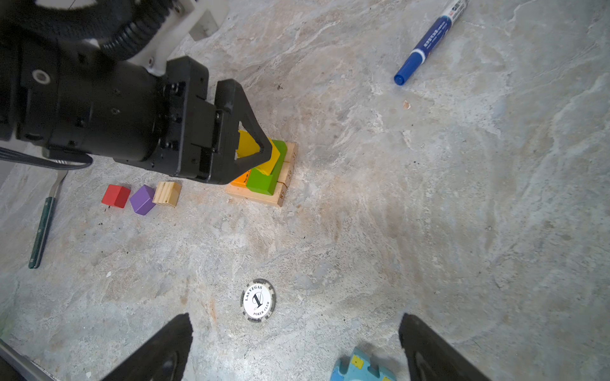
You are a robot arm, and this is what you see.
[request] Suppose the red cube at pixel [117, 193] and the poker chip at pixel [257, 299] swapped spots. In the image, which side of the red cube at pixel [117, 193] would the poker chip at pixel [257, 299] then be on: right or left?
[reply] left
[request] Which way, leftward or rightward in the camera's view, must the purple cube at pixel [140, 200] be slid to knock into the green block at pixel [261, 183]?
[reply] rightward
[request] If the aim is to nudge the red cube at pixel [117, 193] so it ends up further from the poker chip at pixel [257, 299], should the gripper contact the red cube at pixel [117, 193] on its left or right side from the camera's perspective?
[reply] right
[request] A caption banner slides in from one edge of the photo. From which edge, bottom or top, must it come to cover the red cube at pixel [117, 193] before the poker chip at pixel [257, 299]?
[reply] top
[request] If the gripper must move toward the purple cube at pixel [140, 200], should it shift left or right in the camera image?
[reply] left
